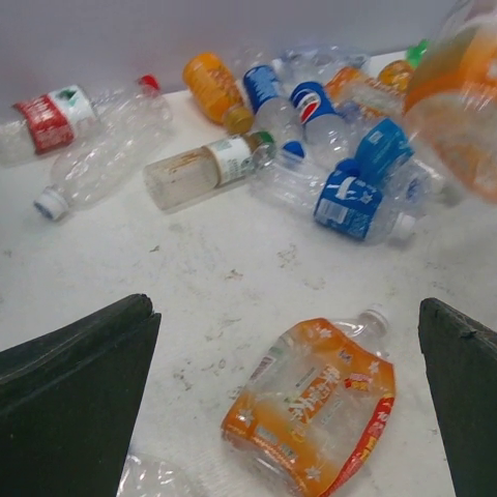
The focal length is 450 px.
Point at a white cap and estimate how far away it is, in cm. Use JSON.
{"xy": [51, 204], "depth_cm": 49.2}
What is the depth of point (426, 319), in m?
0.140
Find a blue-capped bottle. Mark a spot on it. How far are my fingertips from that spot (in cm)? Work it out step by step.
Where the fingertips would meet: pixel (284, 305), depth ≈ 14.9 cm
Blue-capped bottle: pixel (275, 114), depth ≈ 62.6 cm
Ahead = object depth - fingertip depth = 62.6 - 14.9 = 47.7 cm
Right of the fingertips ≈ -2.8 cm
Down from the fingertips ≈ -21.2 cm
Total distance = sqrt(ahead^2 + right^2 + down^2) = sqrt(47.7^2 + (-2.8)^2 + (-21.2)^2) = 52.3 cm
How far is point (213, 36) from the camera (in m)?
0.654
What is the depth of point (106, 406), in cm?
11.2
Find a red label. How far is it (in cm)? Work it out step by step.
Position in the image: (51, 129)
Edges: (29, 130), (62, 114)
Size in pixels = sqrt((62 - 29)^2 + (130 - 114)^2) = 37 px
Real size ≈ 4.3 cm
Distance from the camera = focal length * real size / size in pixels = 450 * 4.3 / 37 = 52.3 cm
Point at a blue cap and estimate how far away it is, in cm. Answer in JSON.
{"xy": [294, 147], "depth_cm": 59.9}
